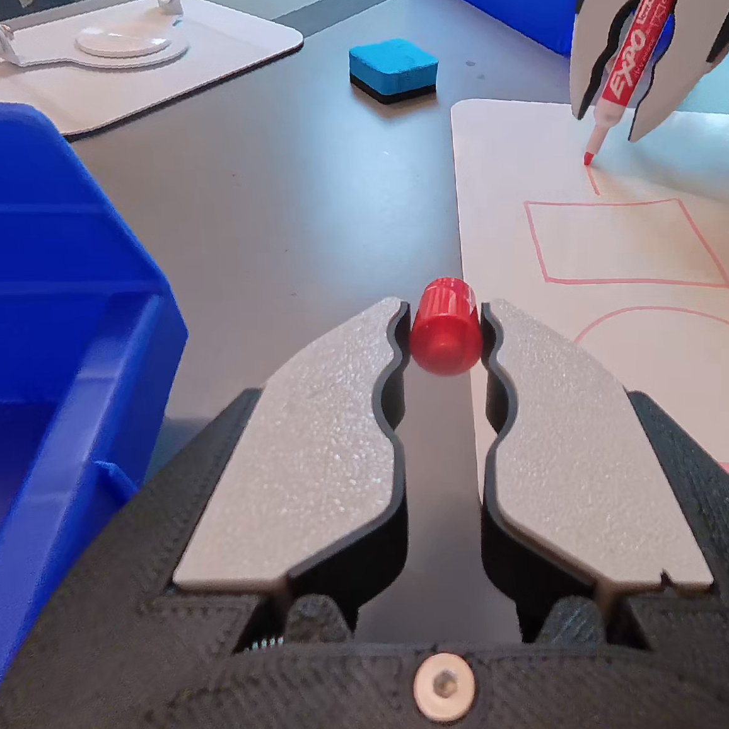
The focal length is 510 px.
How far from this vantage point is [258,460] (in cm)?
8.5

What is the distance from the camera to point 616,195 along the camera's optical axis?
27.5cm

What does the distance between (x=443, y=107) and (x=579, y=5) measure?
4.38 inches

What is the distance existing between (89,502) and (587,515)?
0.11m

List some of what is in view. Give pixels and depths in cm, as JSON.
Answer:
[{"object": "red circle", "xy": [707, 390], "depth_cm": 18.9}, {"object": "grey table", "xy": [268, 193], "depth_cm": 28.8}, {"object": "white stand", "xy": [104, 55], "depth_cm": 37.9}, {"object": "red marker cap", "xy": [445, 334], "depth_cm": 11.9}]

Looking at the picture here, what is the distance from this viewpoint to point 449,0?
493mm

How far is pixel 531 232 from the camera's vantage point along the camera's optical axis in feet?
0.84

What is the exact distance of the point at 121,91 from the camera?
35.7 cm

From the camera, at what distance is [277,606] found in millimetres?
67

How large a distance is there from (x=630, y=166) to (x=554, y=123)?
0.07m

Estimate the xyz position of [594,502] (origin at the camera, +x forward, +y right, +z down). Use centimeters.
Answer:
(7.0, 3.4, 2.0)

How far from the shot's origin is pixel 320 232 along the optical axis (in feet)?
0.87

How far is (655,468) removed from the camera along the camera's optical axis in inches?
2.88

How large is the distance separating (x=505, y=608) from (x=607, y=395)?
3.59 inches

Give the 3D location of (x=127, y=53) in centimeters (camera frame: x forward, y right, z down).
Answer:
(37.9, -16.0, -22.0)
